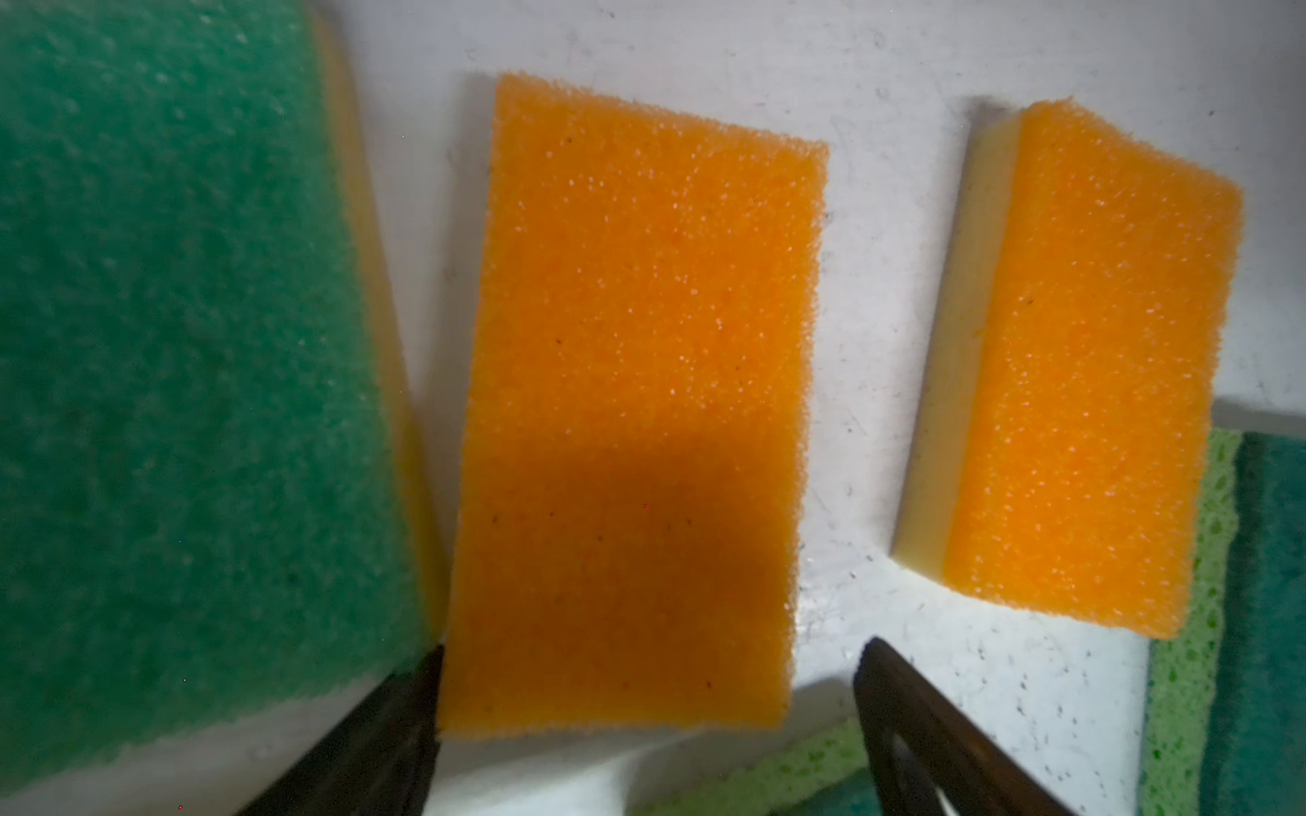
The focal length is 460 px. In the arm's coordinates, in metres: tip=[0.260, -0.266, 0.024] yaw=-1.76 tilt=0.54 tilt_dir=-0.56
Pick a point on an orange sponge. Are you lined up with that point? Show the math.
Orange sponge: pixel (623, 596)
Going straight down, the gripper lands at: (646, 662)
Gap right in the image ~ -0.006 m
Gap up in the image ~ 0.013 m
Image right, in the arm's axes = (cos(yaw), sin(yaw)) = (cos(-1.76), sin(-1.76)) = (-0.188, -0.982)
Image up, in the arm's axes = (-sin(yaw), cos(yaw)) = (0.982, -0.188)
Move = gap right * image right + gap up * image up = -0.006 * (-0.188, -0.982) + 0.013 * (0.982, -0.188) = (0.014, 0.003) m
New position = tip + move = (0.260, -0.266) + (0.014, 0.003) = (0.274, -0.263) m
Distance to move = sqrt(0.014**2 + 0.003**2) = 0.014 m
Lined up (within 0.02 m)? 0.014 < 0.02, so yes
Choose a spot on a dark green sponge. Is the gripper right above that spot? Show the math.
Dark green sponge: pixel (211, 573)
Going straight down, the gripper lands at: (646, 662)
Gap right in the image ~ -0.075 m
Gap up in the image ~ 0.022 m
Image right, in the arm's axes = (cos(yaw), sin(yaw)) = (cos(-1.76), sin(-1.76)) = (-0.188, -0.982)
Image up, in the arm's axes = (-sin(yaw), cos(yaw)) = (0.982, -0.188)
Move = gap right * image right + gap up * image up = -0.075 * (-0.188, -0.982) + 0.022 * (0.982, -0.188) = (0.036, 0.070) m
New position = tip + move = (0.260, -0.266) + (0.036, 0.070) = (0.296, -0.196) m
Distance to move = sqrt(0.036**2 + 0.070**2) = 0.079 m
Lined up (within 0.02 m)? 0.079 >= 0.02, so no
